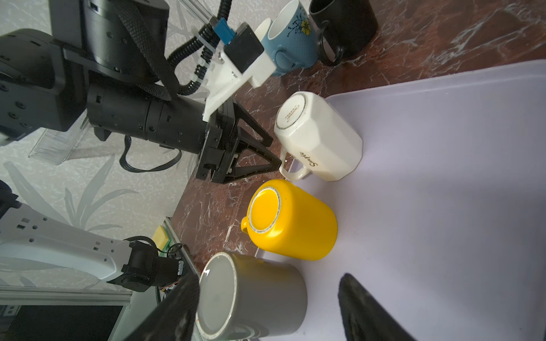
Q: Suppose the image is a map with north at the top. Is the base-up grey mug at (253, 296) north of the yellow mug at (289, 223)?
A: No.
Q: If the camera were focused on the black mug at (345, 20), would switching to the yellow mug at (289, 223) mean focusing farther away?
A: No.
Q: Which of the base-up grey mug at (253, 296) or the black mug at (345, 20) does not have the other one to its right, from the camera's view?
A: The black mug.
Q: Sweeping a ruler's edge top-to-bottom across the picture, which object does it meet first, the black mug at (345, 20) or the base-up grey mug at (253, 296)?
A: The black mug.
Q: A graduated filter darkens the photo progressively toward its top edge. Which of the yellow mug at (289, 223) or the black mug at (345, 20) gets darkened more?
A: The black mug.
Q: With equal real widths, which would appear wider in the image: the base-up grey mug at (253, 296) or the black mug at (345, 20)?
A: The base-up grey mug.
